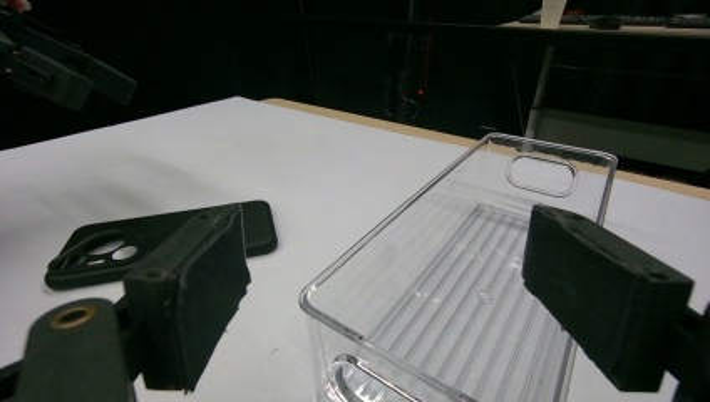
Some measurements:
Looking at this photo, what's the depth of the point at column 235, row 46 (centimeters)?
143.7 centimeters
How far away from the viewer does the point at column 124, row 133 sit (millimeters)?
551 millimeters
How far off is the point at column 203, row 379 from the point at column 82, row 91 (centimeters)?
20.7 centimeters
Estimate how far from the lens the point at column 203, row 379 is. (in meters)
0.197 meters
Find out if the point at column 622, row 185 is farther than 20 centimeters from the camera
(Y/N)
Y
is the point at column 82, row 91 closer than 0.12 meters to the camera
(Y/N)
N
